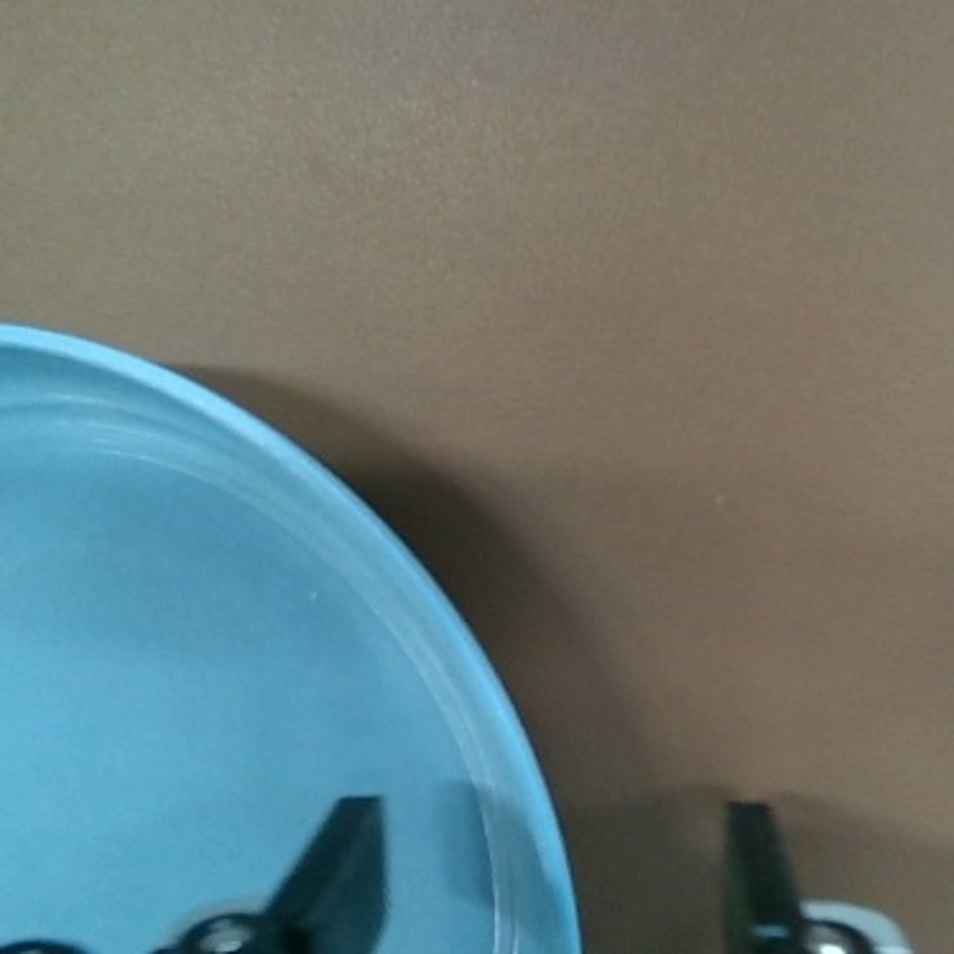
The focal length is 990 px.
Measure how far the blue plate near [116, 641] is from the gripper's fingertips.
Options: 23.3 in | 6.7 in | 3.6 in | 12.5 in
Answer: 3.6 in
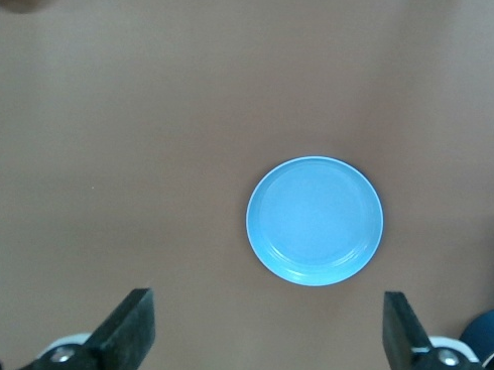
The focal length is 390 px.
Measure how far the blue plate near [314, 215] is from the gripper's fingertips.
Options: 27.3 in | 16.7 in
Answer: 16.7 in
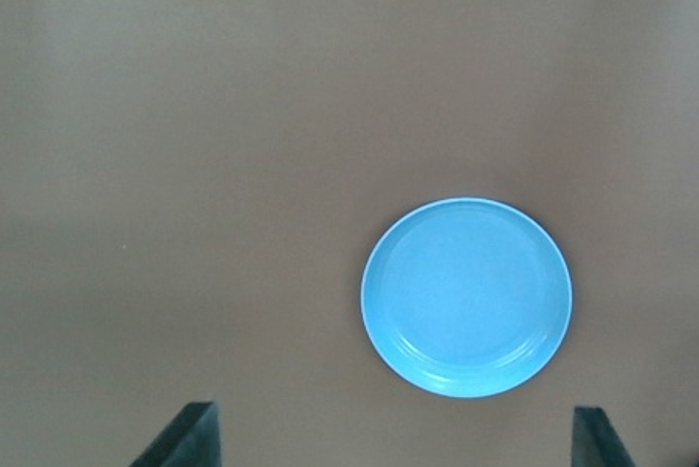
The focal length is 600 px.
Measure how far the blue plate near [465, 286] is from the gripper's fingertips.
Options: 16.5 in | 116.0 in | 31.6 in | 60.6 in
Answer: 16.5 in
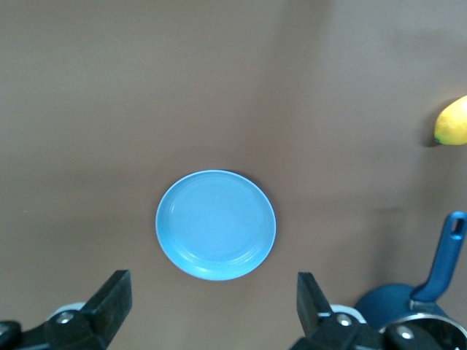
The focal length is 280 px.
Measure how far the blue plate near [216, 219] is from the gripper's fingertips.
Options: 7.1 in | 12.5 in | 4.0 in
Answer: 12.5 in
